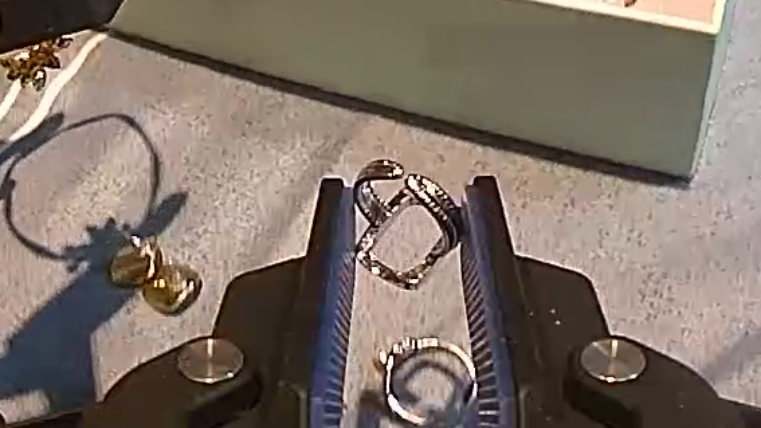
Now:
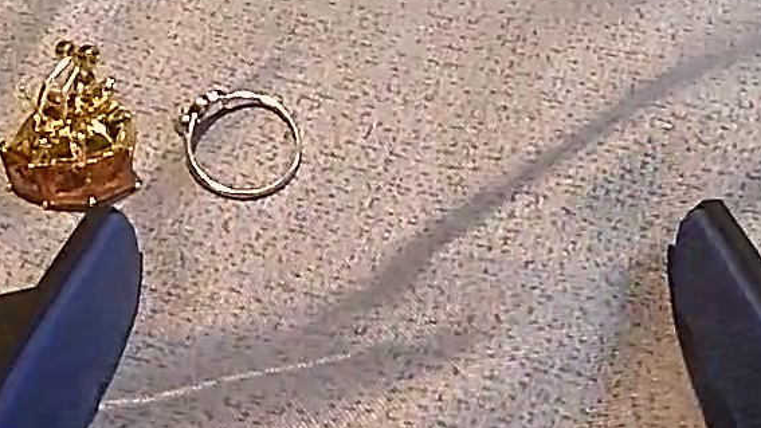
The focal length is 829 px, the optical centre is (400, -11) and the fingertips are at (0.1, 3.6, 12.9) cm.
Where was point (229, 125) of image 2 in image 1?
[419, 367]
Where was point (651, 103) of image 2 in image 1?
[758, 352]
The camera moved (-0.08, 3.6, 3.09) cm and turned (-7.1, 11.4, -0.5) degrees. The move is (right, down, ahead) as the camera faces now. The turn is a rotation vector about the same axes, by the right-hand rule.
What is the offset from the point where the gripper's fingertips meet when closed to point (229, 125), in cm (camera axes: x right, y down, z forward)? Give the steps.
Same point in image 1: (419, 367)
Lens distortion: too large to triangulate
Depth by eye: about 13.8 cm
Right of the camera = (x - centre x) * depth / focal length = (229 - 400) * 13.8 / 829 = -2.8 cm
Down from the camera = (y - centre y) * depth / focal length = (125 - (-11)) * 13.8 / 829 = 2.3 cm
From the fingertips = (right, down, depth) - fingertips = (-2.8, 2.3, 13.8) - (0.1, 3.6, 12.9) = (-2.9, -1.3, 0.9) cm
Between the fingers? maybe
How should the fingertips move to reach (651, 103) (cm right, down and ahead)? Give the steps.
Same point in image 1: (758, 352)
Lens distortion: too large to triangulate
Depth by eye: about 13.6 cm
Right of the camera: about 4.3 cm
Down from the camera: about 2.0 cm
From the fingertips = (right, down, depth) - fingertips = (4.3, 2.0, 13.6) - (0.1, 3.6, 12.9) = (4.2, -1.6, 0.7) cm
Between the fingers? maybe
